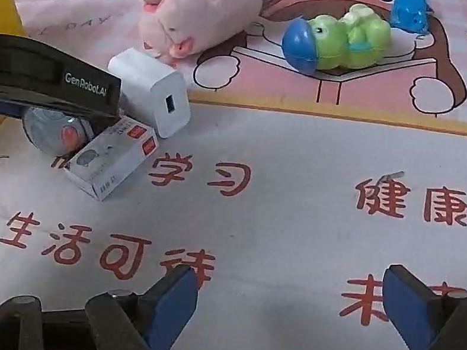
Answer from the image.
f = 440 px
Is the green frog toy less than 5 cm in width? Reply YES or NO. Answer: YES
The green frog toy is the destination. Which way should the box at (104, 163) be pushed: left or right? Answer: right
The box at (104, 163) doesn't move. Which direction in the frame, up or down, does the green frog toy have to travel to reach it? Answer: down
